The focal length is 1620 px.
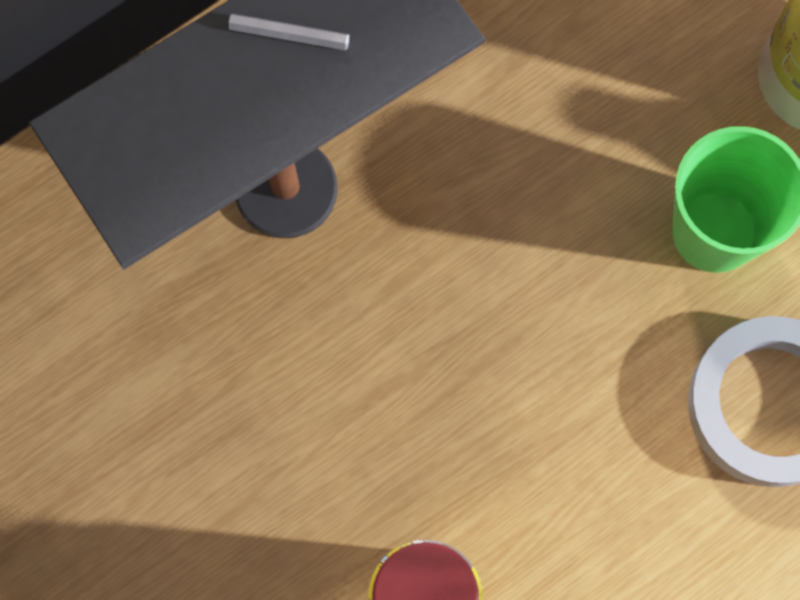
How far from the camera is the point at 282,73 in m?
0.905

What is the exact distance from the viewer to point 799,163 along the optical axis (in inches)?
39.53

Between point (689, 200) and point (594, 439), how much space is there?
174 mm

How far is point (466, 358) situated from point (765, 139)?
0.784ft

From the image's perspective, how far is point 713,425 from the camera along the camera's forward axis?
1.037 metres

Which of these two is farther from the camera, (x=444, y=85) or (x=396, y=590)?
(x=444, y=85)

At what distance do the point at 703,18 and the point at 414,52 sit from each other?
0.306 meters

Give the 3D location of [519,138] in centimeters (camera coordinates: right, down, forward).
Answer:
(8.2, -11.1, 110.9)

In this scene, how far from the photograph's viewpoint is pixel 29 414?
1.068 metres

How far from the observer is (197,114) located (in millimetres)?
899

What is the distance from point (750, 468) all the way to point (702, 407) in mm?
49

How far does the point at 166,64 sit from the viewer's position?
2.975 ft

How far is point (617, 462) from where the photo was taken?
3.465ft

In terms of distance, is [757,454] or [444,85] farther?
[444,85]

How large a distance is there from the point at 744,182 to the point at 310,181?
28.9 cm

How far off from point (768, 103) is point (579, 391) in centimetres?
24.1

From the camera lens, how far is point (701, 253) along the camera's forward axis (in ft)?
3.388

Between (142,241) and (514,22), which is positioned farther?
(514,22)

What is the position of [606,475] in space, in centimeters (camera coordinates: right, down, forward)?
(13.4, 11.4, 105.4)

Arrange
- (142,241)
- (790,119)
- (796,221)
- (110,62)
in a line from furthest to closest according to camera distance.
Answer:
(110,62), (790,119), (796,221), (142,241)

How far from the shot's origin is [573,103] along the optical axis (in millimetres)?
1115

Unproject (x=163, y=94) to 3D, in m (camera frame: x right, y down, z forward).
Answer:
(-0.132, -0.114, 0.902)

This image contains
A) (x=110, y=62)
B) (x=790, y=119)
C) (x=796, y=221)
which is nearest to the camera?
(x=796, y=221)
